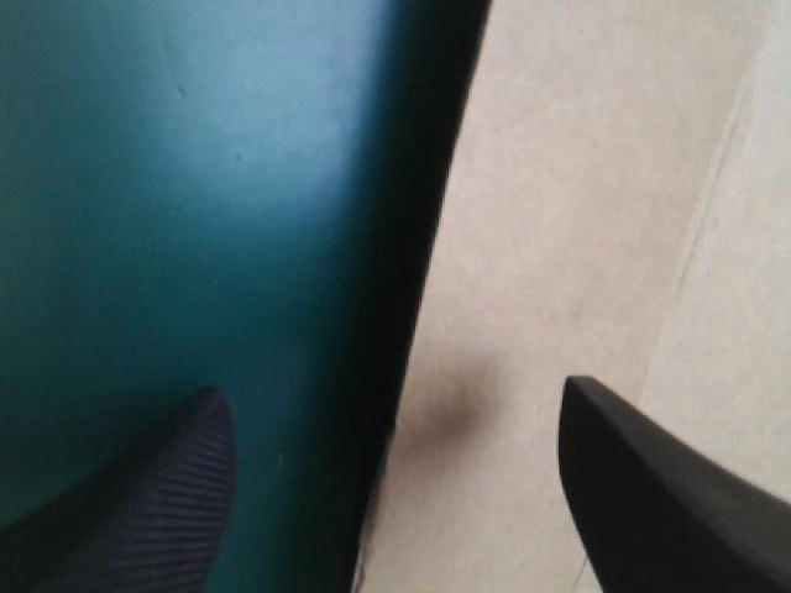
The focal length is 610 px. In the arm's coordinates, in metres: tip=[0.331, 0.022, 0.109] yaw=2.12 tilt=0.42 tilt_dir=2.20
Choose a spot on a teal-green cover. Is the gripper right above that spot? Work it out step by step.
Teal-green cover: at (186, 187)
Where the gripper would land: (347, 363)
Error right in the picture ≈ -0.031 m
Error up in the picture ≈ 0.046 m
Picture right, in the arm's axes = (cos(yaw), sin(yaw)) = (cos(2.12), sin(2.12)) = (-0.522, 0.853)
Picture up, in the arm's axes = (-sin(yaw), cos(yaw)) = (-0.853, -0.522)
Move = error right × picture right + error up × picture up = -0.031 × (-0.522, 0.853) + 0.046 × (-0.853, -0.522) = (-0.023, -0.050) m
Goal = tip + move = (0.331, 0.022) + (-0.023, -0.050) = (0.308, -0.028) m
Distance to move = √((-0.023)² + (-0.050)²) = 0.055 m
Lined up (within 0.02 m)? 0.055 ≥ 0.02, so no
